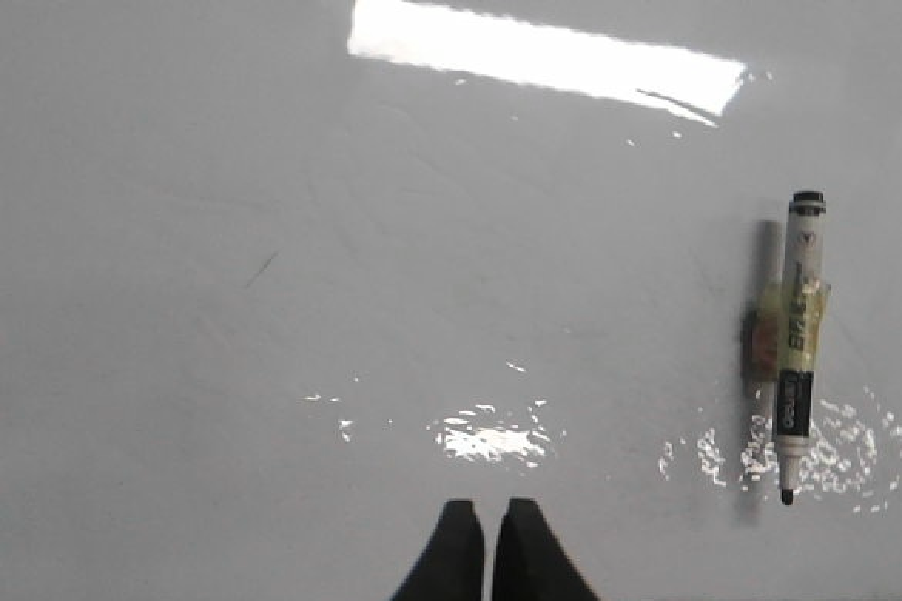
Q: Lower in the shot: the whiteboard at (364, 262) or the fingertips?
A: The fingertips.
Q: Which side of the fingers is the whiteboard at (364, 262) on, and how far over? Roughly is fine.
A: 46 millimeters to the left.
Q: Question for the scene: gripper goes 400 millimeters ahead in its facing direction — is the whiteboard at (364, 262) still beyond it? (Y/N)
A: N.
